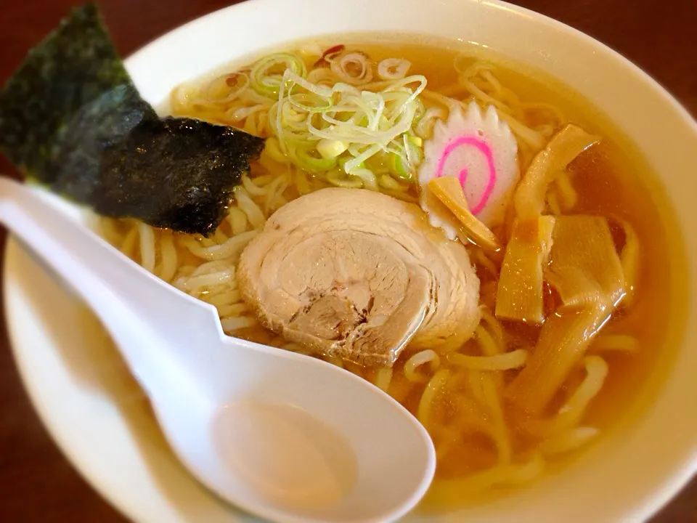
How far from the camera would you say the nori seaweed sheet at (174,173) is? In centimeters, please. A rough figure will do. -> 24
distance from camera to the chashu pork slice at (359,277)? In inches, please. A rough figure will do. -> 9
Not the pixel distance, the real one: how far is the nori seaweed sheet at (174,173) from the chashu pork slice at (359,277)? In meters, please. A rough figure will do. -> 0.07
